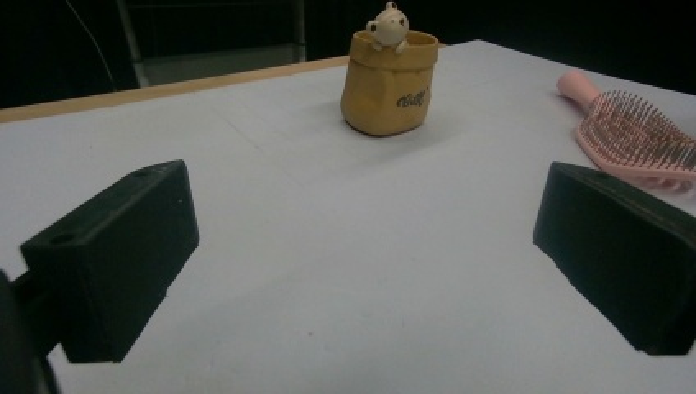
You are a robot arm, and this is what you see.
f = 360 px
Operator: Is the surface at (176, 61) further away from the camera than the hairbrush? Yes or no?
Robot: yes
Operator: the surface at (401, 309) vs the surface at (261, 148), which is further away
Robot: the surface at (261, 148)
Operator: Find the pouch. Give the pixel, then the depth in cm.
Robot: (389, 84), 29 cm
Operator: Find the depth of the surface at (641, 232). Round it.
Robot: roughly 7 cm
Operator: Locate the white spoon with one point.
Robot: I'd need a view that shows the white spoon, and this one doesn't.
